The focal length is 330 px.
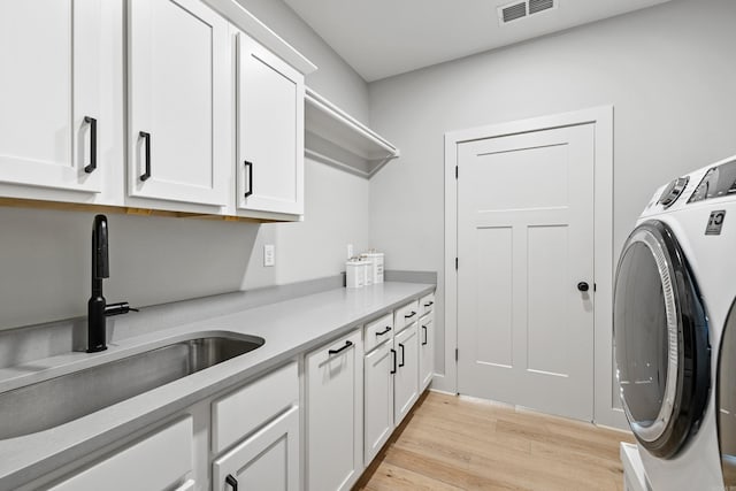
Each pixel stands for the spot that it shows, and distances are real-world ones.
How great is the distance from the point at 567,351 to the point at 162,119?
2680 mm

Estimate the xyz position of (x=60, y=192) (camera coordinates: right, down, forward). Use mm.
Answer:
(-781, -134, 849)

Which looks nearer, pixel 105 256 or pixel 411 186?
pixel 105 256

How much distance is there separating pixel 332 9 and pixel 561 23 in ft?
5.11

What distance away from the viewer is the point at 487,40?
2.46 metres

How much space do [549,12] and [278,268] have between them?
2.39 meters

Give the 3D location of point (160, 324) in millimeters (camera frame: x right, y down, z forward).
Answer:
(-829, 317, 1335)

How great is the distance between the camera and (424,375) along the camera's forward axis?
2.52 m

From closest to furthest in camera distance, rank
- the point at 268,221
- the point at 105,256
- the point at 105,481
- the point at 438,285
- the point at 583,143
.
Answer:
1. the point at 105,481
2. the point at 105,256
3. the point at 268,221
4. the point at 583,143
5. the point at 438,285

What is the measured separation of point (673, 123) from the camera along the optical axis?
82.0 inches

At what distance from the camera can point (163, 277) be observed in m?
1.41

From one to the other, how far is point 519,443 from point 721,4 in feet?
9.51

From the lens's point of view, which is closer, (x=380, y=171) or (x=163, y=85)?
(x=163, y=85)

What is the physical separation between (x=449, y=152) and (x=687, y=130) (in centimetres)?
146

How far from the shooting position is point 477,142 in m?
2.62

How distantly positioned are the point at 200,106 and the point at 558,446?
8.52 ft

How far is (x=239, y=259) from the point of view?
1.78m

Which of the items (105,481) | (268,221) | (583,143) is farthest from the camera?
(583,143)

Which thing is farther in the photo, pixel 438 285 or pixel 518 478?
pixel 438 285

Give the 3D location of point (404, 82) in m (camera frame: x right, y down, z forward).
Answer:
(0.32, -1.43, 2.93)

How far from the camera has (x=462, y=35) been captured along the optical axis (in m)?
2.40

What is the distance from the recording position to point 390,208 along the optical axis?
297cm

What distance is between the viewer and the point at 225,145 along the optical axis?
1286mm
